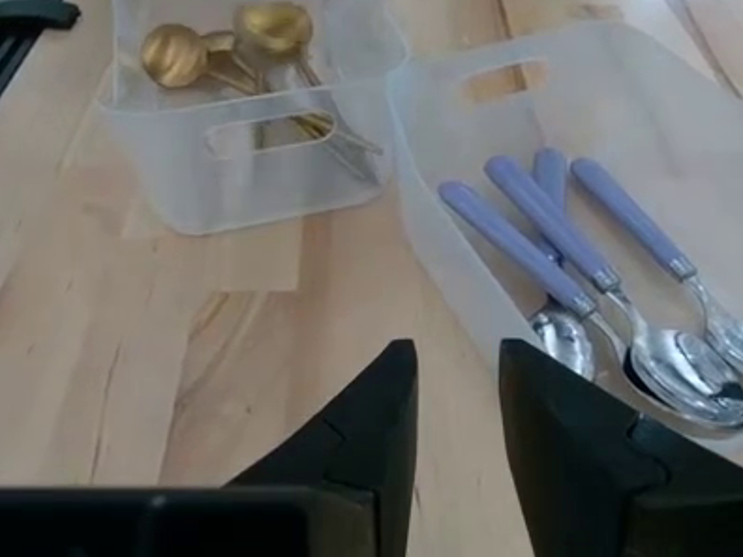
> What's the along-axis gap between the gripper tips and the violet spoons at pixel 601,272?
Roughly 17.8 centimetres.
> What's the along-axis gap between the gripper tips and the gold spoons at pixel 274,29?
Roughly 34.0 centimetres.
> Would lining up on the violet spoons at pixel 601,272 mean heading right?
Yep.
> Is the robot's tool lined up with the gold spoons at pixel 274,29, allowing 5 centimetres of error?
Nope.
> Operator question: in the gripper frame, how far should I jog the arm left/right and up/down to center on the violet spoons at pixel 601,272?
8.1 centimetres right, then 5.5 centimetres down.
